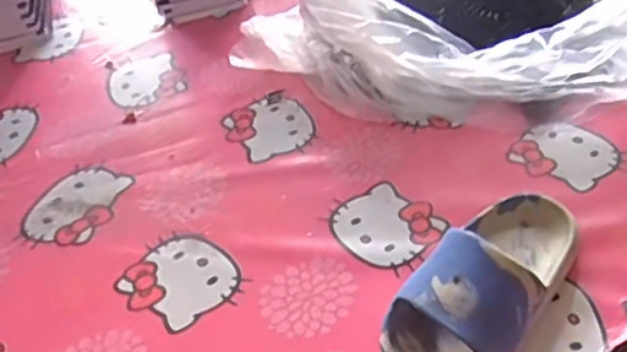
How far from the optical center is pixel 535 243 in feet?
1.576

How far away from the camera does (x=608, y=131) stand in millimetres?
558

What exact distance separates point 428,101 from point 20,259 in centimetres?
35.0

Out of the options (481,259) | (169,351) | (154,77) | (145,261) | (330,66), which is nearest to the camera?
(481,259)

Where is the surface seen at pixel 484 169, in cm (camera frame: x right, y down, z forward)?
(14.2, -0.5, 55.4)

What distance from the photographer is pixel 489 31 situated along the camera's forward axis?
0.599 meters

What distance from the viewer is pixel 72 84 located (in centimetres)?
71.6

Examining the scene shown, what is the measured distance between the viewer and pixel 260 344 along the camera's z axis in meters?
0.476

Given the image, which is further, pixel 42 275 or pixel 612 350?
pixel 42 275

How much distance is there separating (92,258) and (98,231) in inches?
1.05

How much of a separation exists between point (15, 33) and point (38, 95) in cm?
10.1

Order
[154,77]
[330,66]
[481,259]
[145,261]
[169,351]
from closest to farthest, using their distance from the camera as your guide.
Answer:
[481,259] < [169,351] < [145,261] < [330,66] < [154,77]

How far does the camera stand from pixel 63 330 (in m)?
0.514

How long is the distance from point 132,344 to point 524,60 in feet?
1.200

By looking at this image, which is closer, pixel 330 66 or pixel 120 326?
pixel 120 326

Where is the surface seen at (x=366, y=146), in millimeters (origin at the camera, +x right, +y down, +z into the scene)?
(47, -26, 591)

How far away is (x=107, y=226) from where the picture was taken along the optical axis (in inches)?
22.68

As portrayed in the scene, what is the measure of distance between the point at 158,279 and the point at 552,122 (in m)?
0.346

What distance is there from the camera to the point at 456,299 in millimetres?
418

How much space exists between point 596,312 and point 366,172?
8.44 inches

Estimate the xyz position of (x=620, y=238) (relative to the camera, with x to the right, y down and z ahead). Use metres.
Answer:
(0.230, 0.047, 0.490)

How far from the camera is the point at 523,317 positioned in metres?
0.414

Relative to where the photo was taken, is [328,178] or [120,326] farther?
[328,178]
